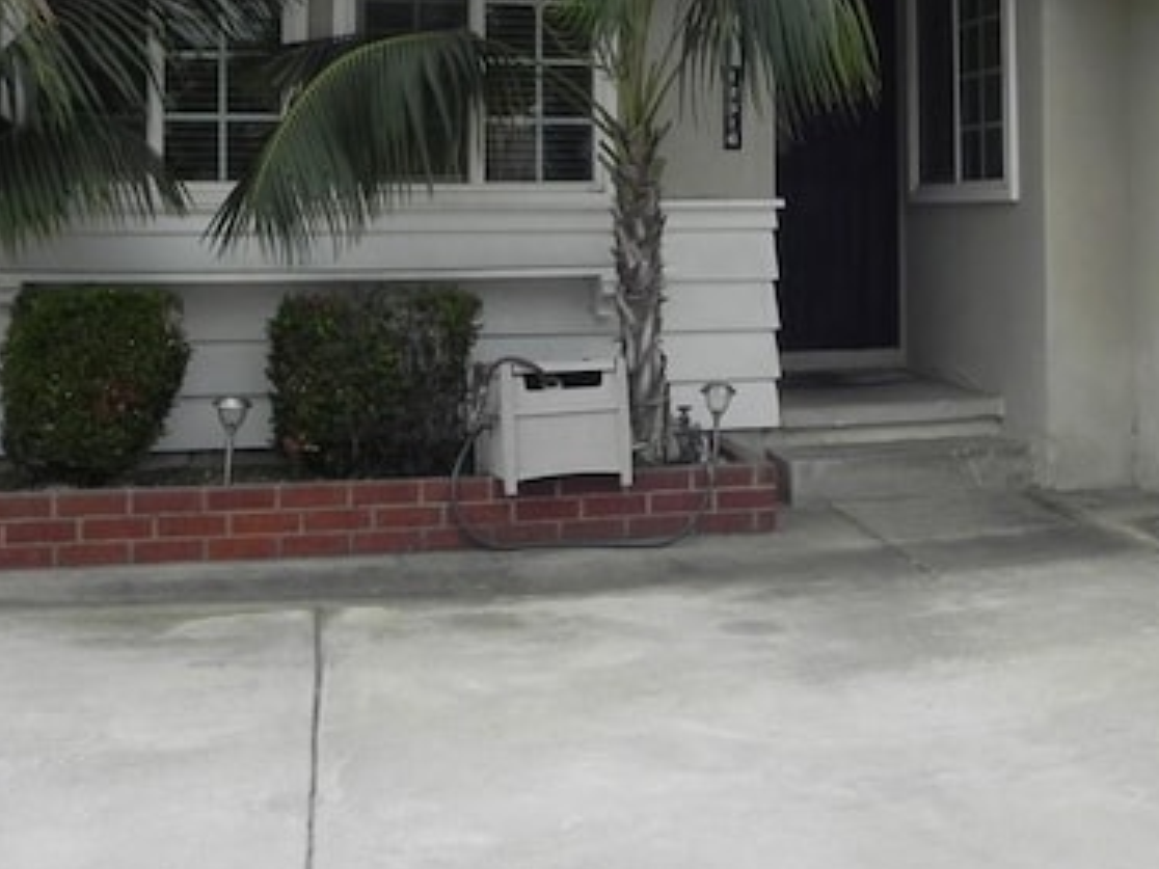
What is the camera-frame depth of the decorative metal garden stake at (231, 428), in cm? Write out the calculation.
Edges: (242, 396), (222, 483)
Physical span across the line of sight ≈ 35.6 cm
Span in the image = √((242 - 222)² + (483 - 396)²) = 89 px
Focal length ≈ 1580 px
Distance = focal length × physical span / span in the image = 1580 × 35.6 / 89 = 632.0 cm
